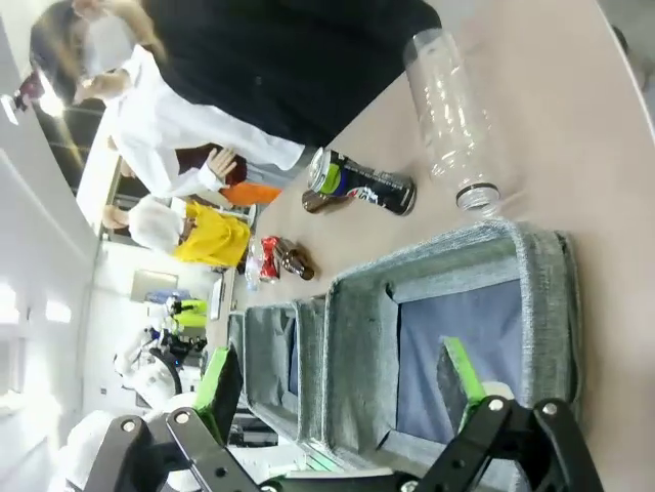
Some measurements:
[INFO] which nearer pixel (x=127, y=115) vs pixel (x=75, y=36): pixel (x=75, y=36)
[INFO] estimated 3D distance, pixel (x=49, y=209) to pixel (x=363, y=139): 373.8 centimeters
[INFO] more remote of pixel (x=243, y=223) and pixel (x=384, y=462): pixel (x=243, y=223)
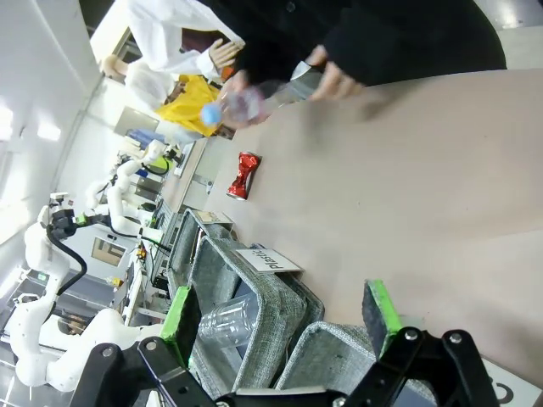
[INFO] which nearer pixel (x=36, y=211) vs pixel (x=180, y=104): pixel (x=180, y=104)
[INFO] estimated 3D distance, pixel (x=69, y=103) to pixel (x=376, y=147): 482.0 centimeters
[INFO] more remote of pixel (x=405, y=214) and pixel (x=36, y=52): pixel (x=36, y=52)
